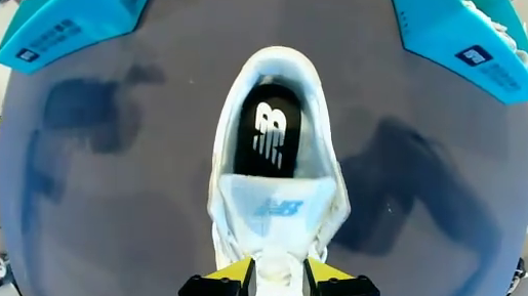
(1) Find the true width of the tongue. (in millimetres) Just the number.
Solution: 58
